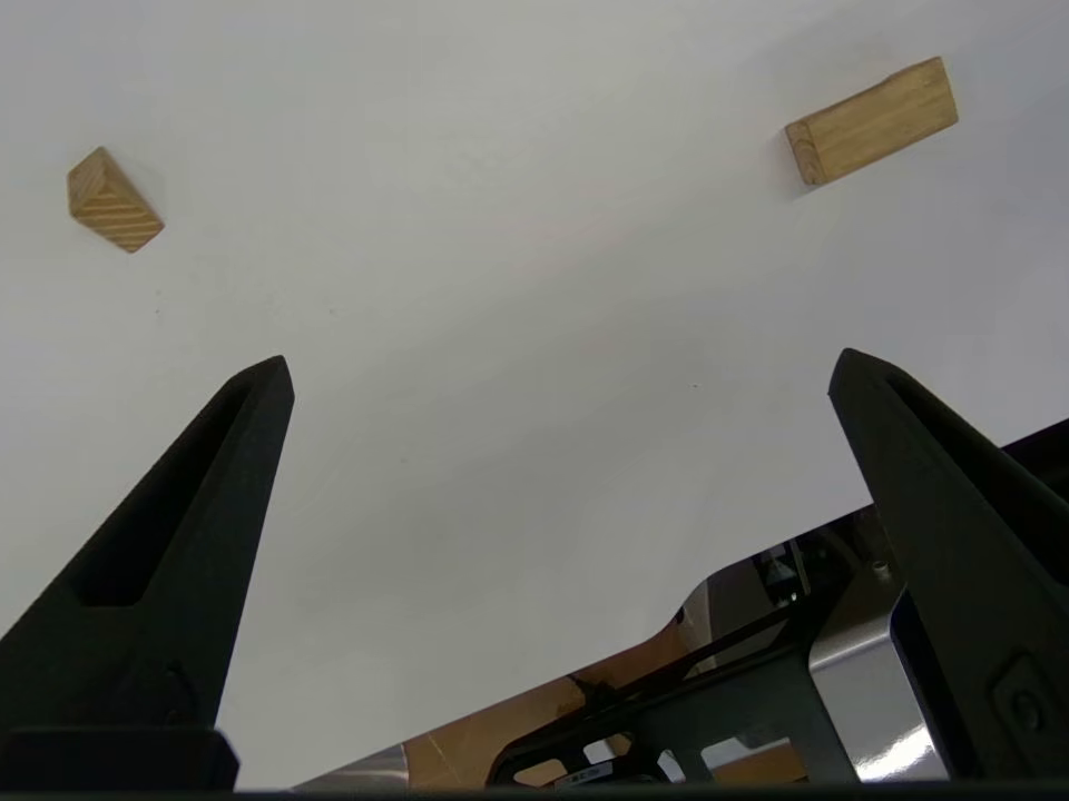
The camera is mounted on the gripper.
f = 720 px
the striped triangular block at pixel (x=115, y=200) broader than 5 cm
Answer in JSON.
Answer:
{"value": false}
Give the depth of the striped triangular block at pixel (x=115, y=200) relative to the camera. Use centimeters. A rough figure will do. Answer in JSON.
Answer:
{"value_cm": 34}
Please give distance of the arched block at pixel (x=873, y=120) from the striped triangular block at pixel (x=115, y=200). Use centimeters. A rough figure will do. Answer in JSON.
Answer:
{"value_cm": 35}
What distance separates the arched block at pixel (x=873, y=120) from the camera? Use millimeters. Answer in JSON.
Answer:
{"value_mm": 307}
